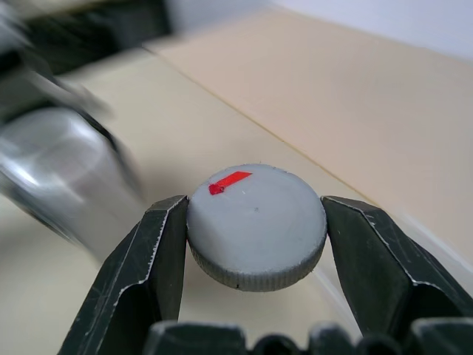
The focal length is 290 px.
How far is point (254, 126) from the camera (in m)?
0.41
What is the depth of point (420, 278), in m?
0.06
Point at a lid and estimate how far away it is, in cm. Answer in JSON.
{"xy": [256, 224], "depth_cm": 9.2}
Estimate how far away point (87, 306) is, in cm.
5.7
